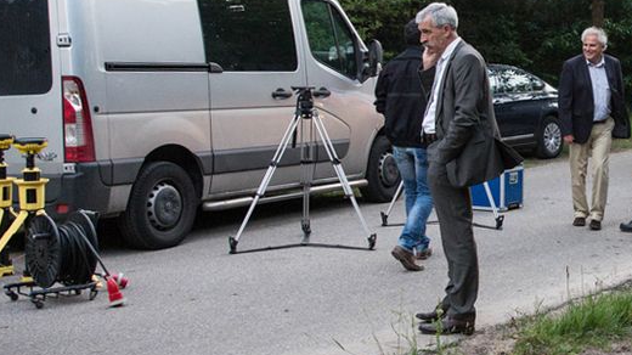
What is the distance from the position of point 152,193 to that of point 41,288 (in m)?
2.21

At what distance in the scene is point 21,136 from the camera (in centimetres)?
942

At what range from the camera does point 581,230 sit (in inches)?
428

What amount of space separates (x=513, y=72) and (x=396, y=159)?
827 cm

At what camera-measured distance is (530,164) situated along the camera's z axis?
17.0 metres

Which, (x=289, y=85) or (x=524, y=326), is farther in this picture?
(x=289, y=85)

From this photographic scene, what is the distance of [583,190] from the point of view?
11.0 m

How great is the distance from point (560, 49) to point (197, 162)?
54.0 ft

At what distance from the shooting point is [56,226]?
7.95 meters

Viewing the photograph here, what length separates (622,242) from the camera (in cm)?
1020

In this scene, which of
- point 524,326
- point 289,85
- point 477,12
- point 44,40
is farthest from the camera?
point 477,12

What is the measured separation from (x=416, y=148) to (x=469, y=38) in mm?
16497

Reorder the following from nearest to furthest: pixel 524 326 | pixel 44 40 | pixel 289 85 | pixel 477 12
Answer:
pixel 524 326 → pixel 44 40 → pixel 289 85 → pixel 477 12

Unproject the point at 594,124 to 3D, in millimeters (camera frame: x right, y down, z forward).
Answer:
(2669, -501, 10839)

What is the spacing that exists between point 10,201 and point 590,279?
4245 mm

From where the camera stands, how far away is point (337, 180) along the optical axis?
1187 cm

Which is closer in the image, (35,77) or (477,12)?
(35,77)

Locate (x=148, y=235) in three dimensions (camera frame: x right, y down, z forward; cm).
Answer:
(-142, 49, 1008)

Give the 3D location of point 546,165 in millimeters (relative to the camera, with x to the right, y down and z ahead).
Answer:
(3382, -162, 16727)

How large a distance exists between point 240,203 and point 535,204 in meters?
3.56

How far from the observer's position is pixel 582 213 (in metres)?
11.0

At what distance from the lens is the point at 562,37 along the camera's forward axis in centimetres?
2506

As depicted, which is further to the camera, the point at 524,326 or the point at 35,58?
the point at 35,58
